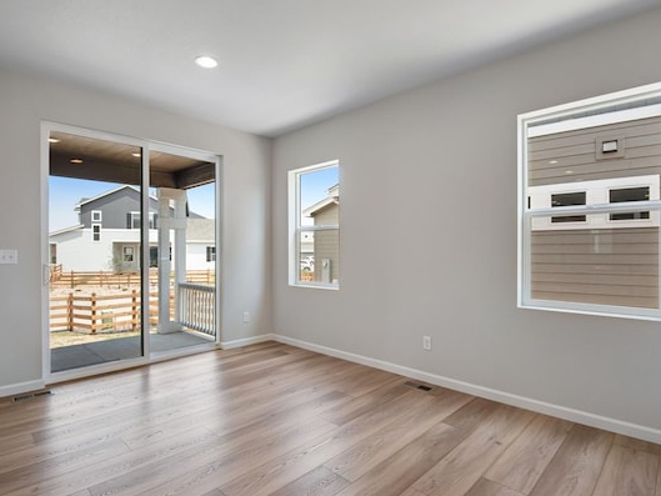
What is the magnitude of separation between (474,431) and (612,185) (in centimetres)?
193

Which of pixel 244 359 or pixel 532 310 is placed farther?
pixel 244 359

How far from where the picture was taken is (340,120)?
13.6ft

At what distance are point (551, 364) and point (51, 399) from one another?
3.89m

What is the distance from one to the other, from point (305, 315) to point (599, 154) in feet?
10.8

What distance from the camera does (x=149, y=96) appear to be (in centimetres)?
365

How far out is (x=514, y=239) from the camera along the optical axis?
2.86 m

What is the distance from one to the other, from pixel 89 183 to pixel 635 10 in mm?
4520

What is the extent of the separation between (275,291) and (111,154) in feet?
8.02

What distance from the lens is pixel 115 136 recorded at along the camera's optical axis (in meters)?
3.74

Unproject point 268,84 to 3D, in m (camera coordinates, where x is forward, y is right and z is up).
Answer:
(3.36, -0.56, 1.48)

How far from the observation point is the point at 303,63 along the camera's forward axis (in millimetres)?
2982

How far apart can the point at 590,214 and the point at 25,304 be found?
14.9 feet

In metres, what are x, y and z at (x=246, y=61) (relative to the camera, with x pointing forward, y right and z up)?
(2.96, -0.66, 1.48)

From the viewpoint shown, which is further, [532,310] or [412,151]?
[412,151]

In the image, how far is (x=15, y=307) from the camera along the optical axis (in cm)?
312

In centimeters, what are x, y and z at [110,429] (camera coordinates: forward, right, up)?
(249, -147, -122)

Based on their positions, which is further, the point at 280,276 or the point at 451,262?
the point at 280,276

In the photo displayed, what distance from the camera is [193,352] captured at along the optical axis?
14.1ft

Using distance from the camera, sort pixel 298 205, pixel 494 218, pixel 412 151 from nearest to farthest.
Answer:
1. pixel 494 218
2. pixel 412 151
3. pixel 298 205

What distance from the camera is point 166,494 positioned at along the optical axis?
71.2 inches

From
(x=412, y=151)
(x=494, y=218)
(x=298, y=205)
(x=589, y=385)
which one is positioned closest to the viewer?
(x=589, y=385)

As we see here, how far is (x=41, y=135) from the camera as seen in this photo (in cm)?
329
